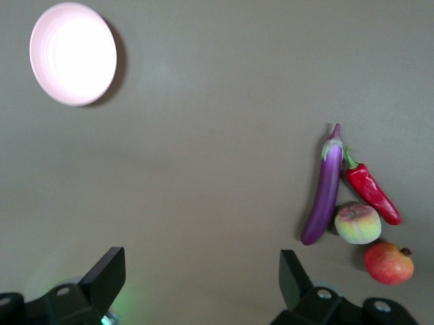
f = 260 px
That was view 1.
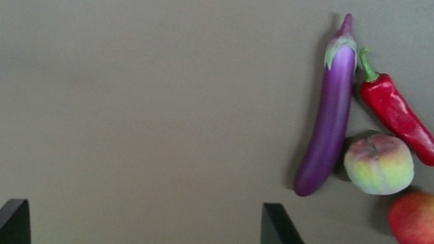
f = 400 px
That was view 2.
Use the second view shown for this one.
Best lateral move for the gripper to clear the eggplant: left.
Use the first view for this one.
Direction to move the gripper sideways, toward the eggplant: right.
